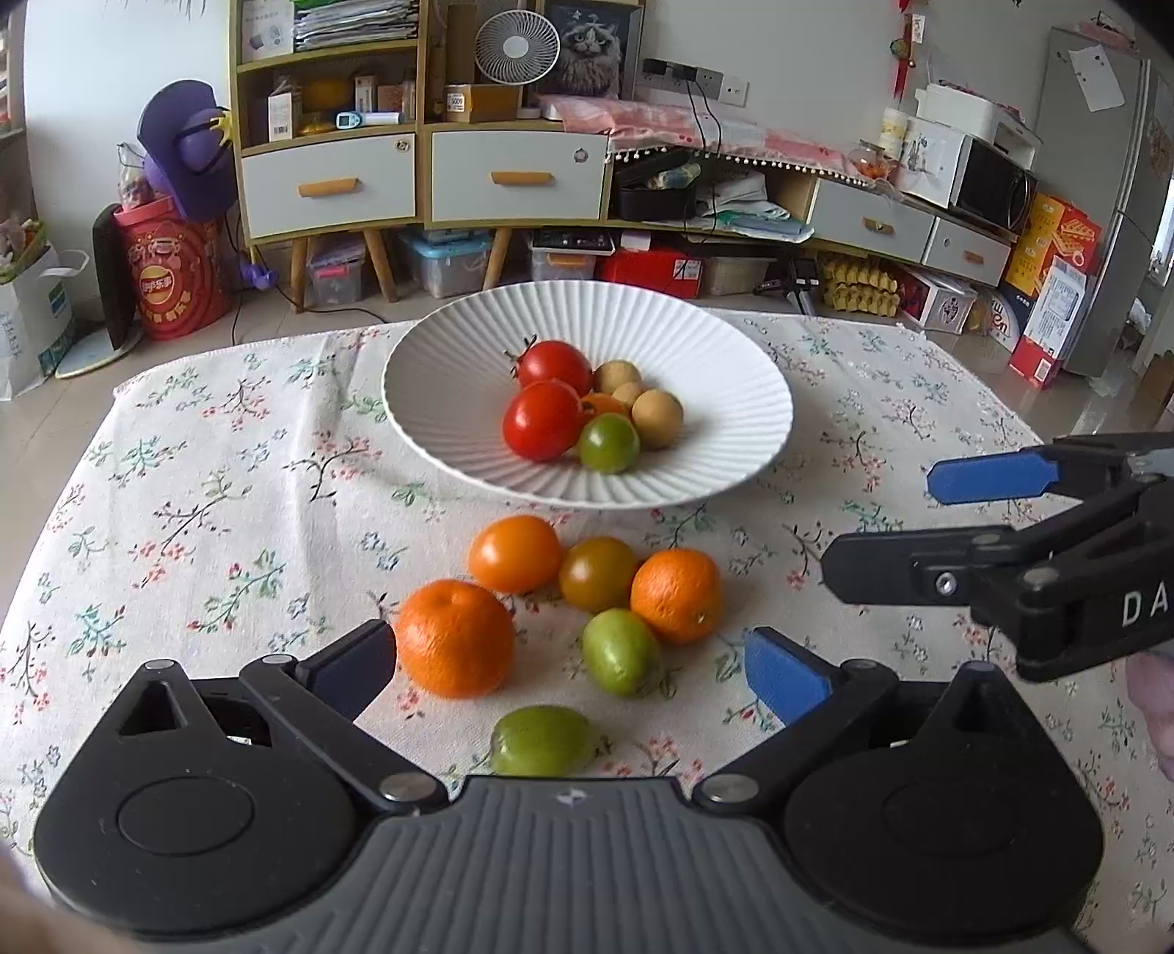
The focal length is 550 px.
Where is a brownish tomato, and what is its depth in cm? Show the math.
Pixel: (599, 574)
Edges: (586, 611), (608, 536)
Span in pixels = √((608 − 586)² + (611 − 536)²) = 78 px
Physical span ≈ 3.1 cm
Depth = focal length × physical span / span in pixels = 550 × 3.1 / 78 = 21.9 cm
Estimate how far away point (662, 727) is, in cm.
18.6
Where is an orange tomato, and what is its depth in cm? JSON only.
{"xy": [516, 552], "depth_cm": 21.1}
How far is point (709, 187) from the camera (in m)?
1.109
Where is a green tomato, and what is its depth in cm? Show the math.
Pixel: (607, 442)
Edges: (579, 459), (636, 430)
Span in pixels = √((636 − 579)² + (459 − 430)²) = 64 px
Physical span ≈ 2.8 cm
Depth = focal length × physical span / span in pixels = 550 × 2.8 / 64 = 24.1 cm
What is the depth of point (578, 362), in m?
0.291
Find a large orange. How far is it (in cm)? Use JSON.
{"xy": [456, 637], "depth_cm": 16.9}
